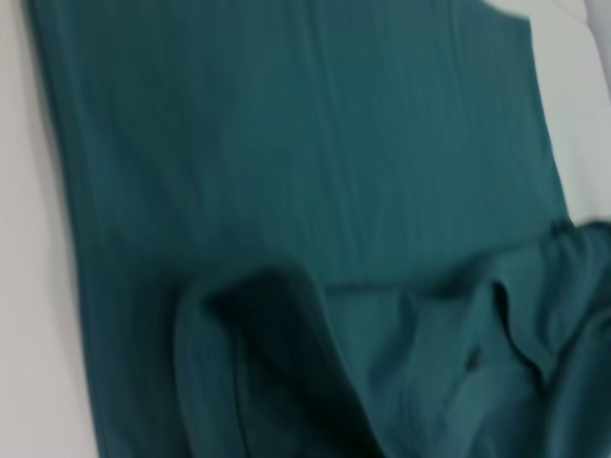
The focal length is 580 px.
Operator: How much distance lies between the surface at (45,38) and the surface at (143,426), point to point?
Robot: ~6.2 inches
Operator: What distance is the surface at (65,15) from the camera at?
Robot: ~9.4 inches
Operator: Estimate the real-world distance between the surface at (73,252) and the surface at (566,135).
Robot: ~23.7 inches
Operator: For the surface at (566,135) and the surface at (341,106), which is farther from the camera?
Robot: the surface at (566,135)
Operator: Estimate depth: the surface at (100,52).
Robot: ~9.7 inches
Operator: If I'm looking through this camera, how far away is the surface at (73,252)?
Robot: ~8.9 inches
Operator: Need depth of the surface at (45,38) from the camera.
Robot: ~9.1 inches
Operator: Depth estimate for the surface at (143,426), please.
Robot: ~9.1 inches
